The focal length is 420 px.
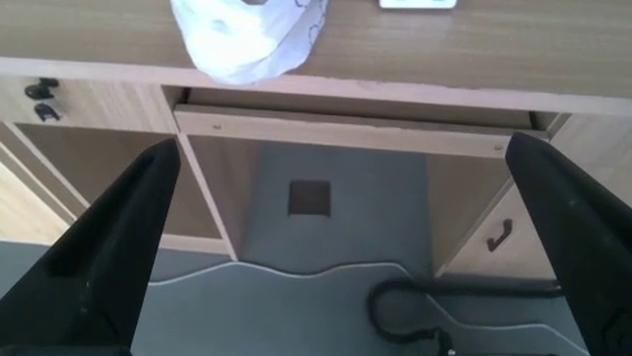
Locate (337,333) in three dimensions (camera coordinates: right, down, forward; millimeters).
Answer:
(49, 364, 1031)

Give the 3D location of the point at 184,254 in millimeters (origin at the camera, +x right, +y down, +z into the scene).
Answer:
(-342, 199, 1127)

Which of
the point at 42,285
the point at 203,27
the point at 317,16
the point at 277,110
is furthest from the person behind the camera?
the point at 277,110

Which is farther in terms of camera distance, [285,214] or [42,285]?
[285,214]

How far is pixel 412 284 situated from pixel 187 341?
558 mm

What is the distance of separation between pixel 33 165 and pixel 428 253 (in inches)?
35.78

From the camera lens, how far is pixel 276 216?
1.186 meters

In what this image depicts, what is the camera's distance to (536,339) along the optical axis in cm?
103.9

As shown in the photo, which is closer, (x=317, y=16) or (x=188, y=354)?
(x=317, y=16)

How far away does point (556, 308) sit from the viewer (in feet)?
3.546

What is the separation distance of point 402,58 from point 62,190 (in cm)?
72.5

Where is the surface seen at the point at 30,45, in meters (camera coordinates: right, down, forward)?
(-0.337, -0.156, 0.495)

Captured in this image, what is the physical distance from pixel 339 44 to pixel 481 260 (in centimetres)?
64.3

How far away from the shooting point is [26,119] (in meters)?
0.613

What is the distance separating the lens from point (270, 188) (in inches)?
48.43

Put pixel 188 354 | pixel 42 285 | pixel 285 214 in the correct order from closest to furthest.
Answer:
pixel 42 285, pixel 188 354, pixel 285 214

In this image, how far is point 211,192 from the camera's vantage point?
809mm

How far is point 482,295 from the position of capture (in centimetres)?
109.0

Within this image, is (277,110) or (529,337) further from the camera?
(529,337)

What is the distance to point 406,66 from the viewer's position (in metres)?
0.490

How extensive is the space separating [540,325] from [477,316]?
14.8 centimetres

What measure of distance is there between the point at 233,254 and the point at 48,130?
505 mm

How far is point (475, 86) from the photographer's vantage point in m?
0.477
